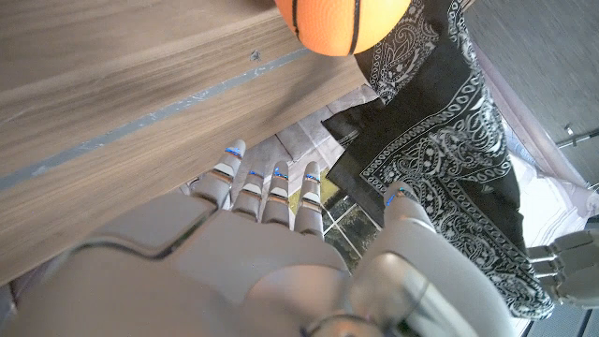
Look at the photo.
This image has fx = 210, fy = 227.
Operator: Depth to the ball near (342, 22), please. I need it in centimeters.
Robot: 14.1 cm
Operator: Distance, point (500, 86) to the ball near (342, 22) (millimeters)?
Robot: 1031 mm
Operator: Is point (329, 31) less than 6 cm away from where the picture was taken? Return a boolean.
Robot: false
